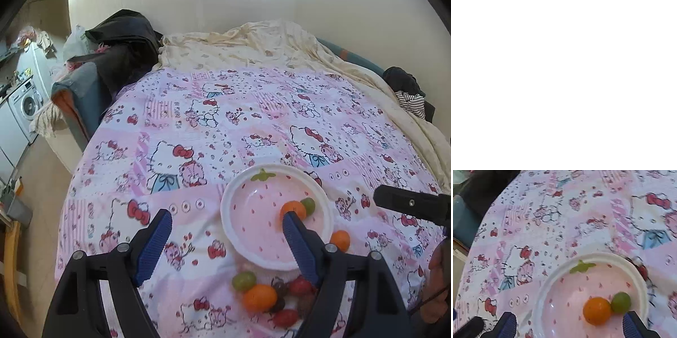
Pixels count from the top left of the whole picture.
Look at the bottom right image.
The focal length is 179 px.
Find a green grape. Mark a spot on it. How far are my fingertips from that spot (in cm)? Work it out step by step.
Where the fingertips would meet: pixel (570, 316), depth ≈ 12.9 cm
Green grape: pixel (621, 302), depth ≈ 24.5 cm
Ahead = object depth - fingertip depth = 24.5 - 12.9 = 11.6 cm
Right of the fingertips ≈ 7.3 cm
Down from the fingertips ≈ 1.4 cm
Straight-line distance = √(ahead² + right² + down²) = √(11.6² + 7.3² + 1.4²) = 13.8 cm
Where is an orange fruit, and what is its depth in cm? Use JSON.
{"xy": [597, 310], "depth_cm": 24.7}
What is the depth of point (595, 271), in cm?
31.2
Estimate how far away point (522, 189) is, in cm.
59.7
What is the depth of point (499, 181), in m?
0.81
